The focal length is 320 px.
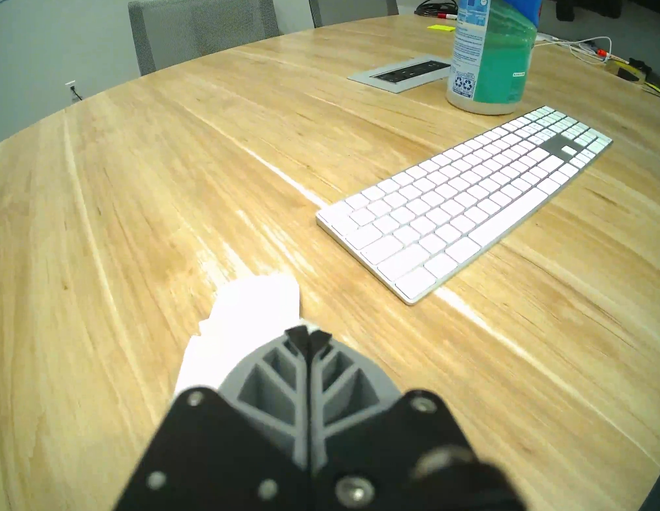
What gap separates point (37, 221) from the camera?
0.994ft

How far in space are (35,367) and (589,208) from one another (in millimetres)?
488

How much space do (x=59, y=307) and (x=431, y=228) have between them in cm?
31.0

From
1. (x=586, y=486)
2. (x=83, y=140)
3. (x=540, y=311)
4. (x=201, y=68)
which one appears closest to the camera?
(x=586, y=486)

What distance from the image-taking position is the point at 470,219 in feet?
0.88

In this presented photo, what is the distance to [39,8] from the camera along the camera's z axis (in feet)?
4.46

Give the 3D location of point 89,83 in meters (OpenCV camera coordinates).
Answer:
(-1.658, -1.196, 1.847)

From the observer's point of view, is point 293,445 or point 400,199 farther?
point 400,199

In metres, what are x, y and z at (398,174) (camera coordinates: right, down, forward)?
(0.069, -0.080, 0.314)

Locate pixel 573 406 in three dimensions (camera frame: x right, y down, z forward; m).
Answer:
(0.140, 0.086, 0.164)

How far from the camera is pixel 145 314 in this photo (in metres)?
0.22

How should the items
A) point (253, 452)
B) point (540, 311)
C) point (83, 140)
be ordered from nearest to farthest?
1. point (253, 452)
2. point (540, 311)
3. point (83, 140)

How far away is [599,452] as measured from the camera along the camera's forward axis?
14.3cm

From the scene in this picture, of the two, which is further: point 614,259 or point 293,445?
point 614,259

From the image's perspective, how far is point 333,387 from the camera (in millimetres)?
88

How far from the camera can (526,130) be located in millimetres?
378

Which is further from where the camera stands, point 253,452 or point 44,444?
point 44,444

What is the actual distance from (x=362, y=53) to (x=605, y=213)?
61.9 cm

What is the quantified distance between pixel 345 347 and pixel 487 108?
1.463ft

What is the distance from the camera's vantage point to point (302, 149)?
37.4 cm

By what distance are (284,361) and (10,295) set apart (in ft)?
0.99

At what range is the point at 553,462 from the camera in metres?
0.14

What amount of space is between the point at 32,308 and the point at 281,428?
27.8 centimetres
